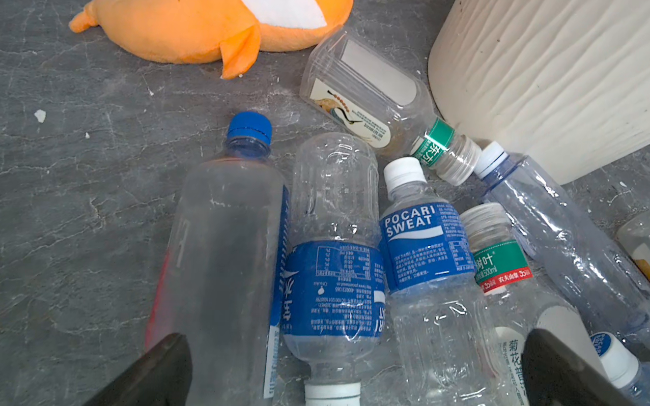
Need depth of the spot at pixel (425, 294) from the camera. Round it.

Around 0.21 m.

Is it the blue-labelled bottle seen at (332, 293) or the spot at pixel (132, 248) that's farther from the camera?

The spot at pixel (132, 248).

depth of the spot at pixel (545, 270)
Round it.

Around 0.29 m.

Depth reading at the spot at pixel (399, 132)? Round it.

Around 0.27 m.

What's the distance from my viewpoint to the spot at pixel (26, 61)? Round it.

Around 0.27 m.

Guess how far the spot at pixel (272, 157) is from the lens. Round it.

Around 0.29 m.

Find the distance between the spot at pixel (26, 61) and the blue-labelled bottle seen at (332, 293). Round it.

Around 0.29 m.

